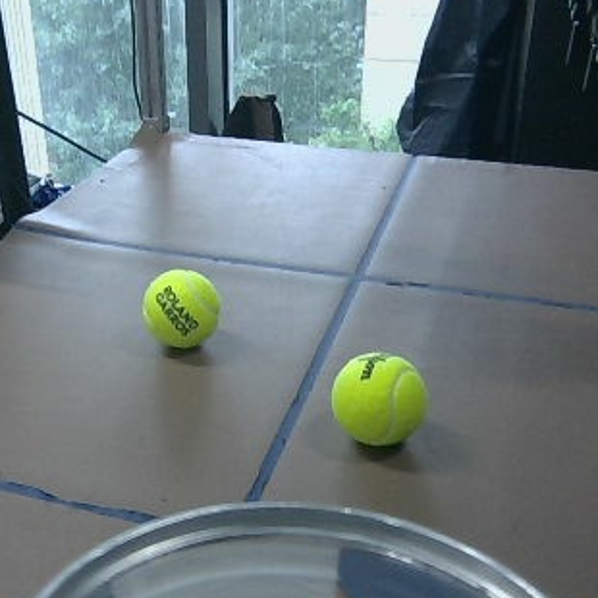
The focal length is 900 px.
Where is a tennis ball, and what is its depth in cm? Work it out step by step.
Pixel: (380, 396)
Edge pixels: (332, 398), (427, 398)
Apparent span = 427 - 332 = 95 px
Physical span ≈ 7.2 cm
Distance = focal length · physical span / apparent span = 900 · 7.2 / 95 = 68.2 cm
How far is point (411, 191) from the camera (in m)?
1.331
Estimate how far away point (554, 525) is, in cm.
61.5
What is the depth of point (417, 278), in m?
1.034
